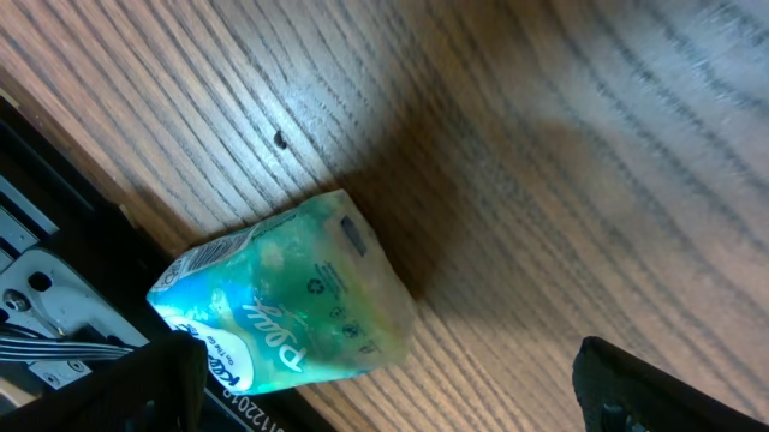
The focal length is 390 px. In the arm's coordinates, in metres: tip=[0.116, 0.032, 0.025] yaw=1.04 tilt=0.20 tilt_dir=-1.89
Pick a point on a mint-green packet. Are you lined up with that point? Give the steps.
Mint-green packet: pixel (286, 293)
Where the gripper would land: (394, 310)
Gap right in the image ≈ -0.028 m
Gap up in the image ≈ 0.007 m
Image right, in the arm's axes = (cos(yaw), sin(yaw)) = (cos(1.04), sin(1.04)) = (0.506, 0.862)
Image up, in the arm's axes = (-sin(yaw), cos(yaw)) = (-0.862, 0.506)
Move = gap right × image right + gap up × image up = -0.028 × (0.506, 0.862) + 0.007 × (-0.862, 0.506) = (-0.020, -0.021) m
Target = tip + move = (0.116, 0.032) + (-0.020, -0.021) = (0.096, 0.011) m
Distance to move = √((-0.020)² + (-0.021)²) = 0.029 m
Lined up (within 0.02 m)? 0.029 ≥ 0.02, so no
